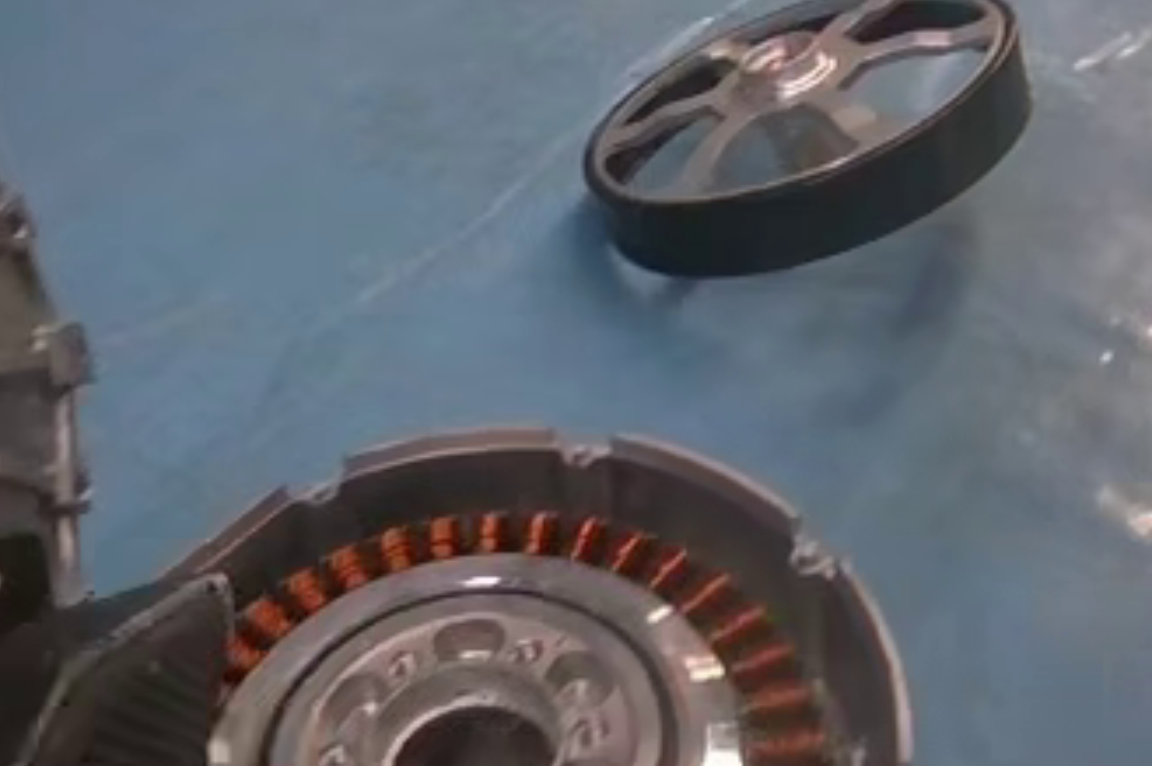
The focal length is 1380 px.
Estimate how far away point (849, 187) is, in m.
0.229
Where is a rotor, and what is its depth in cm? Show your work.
Location: (789, 222)
Edge pixels: (596, 201), (1024, 59)
Span in pixels = sqrt((1024 - 596)^2 + (201 - 59)^2) = 451 px
Real span ≈ 7.9 cm
Depth = focal length * real span / span in pixels = 1380 * 7.9 / 451 = 24.2 cm
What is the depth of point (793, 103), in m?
0.247
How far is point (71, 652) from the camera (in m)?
0.084
